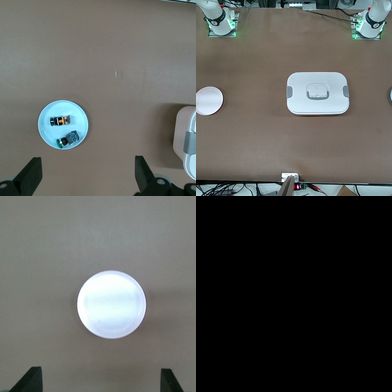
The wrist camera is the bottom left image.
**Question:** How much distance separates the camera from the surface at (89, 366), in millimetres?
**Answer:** Around 592 millimetres.

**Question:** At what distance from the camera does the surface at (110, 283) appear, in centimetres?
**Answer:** The camera is 54.3 centimetres from the surface at (110, 283).

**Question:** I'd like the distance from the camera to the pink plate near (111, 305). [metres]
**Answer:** The pink plate near (111, 305) sits about 0.552 metres away.

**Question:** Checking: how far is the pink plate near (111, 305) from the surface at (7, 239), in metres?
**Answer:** Best guess: 0.327 metres.

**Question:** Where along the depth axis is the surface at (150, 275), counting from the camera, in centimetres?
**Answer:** Depth: 53.6 centimetres.

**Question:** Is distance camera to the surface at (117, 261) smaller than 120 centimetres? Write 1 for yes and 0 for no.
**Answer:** 1

